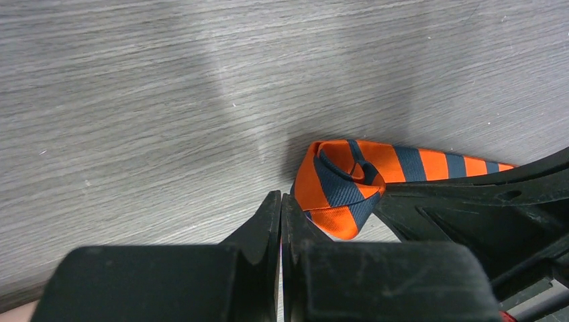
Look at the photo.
what is distance of pixel (269, 135) to the camera
A. 63.5 cm
B. 17.6 cm
C. 9.3 cm
D. 33.5 cm
B
Where along the depth axis is pixel (70, 154), counting from the camera?
A. 13.8 cm
B. 8.0 cm
C. 23.8 cm
D. 4.6 cm
A
Distance from pixel (230, 221) to pixel (70, 154)?
A. 9.5 cm
B. 19.9 cm
C. 13.7 cm
A
Give the 3D distance separating pixel (269, 135) and pixel (95, 29).
A. 34.1 cm
B. 22.5 cm
C. 9.8 cm
D. 14.9 cm
C
Compare the depth of pixel (9, 137) and pixel (230, 221). Which is farther?
A. pixel (230, 221)
B. pixel (9, 137)
A
Camera-to-pixel (408, 111) range?
A. 21.3 cm
B. 10.4 cm
A
How far apart, point to point, are pixel (9, 137) and pixel (408, 111)?
A. 12.6 cm
B. 23.1 cm
B
